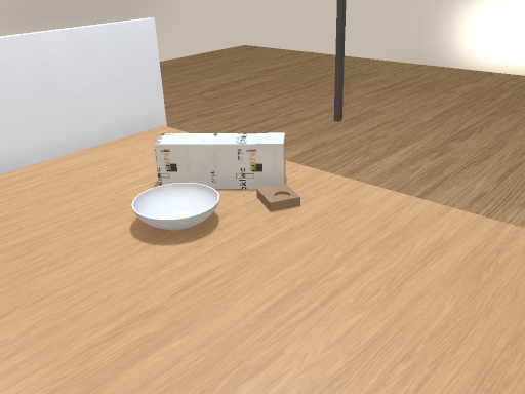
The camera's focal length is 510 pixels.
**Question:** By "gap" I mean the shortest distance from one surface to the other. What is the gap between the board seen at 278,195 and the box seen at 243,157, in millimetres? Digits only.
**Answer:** 11

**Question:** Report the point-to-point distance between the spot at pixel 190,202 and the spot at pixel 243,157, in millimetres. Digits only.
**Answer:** 139

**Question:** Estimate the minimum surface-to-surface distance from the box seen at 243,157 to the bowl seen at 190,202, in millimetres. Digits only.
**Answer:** 64

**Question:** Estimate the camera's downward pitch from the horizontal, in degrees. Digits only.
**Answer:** 25

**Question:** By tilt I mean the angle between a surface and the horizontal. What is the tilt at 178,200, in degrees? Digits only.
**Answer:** 38

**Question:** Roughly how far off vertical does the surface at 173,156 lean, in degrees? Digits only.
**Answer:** 0

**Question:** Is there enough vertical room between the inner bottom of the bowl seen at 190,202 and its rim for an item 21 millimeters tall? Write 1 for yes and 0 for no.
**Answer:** 1

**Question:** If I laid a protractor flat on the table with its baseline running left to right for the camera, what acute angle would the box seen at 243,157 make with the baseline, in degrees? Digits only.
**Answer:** 5

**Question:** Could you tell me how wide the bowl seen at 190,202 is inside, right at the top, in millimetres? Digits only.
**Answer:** 146

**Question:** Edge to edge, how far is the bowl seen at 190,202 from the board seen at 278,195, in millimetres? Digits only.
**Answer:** 89

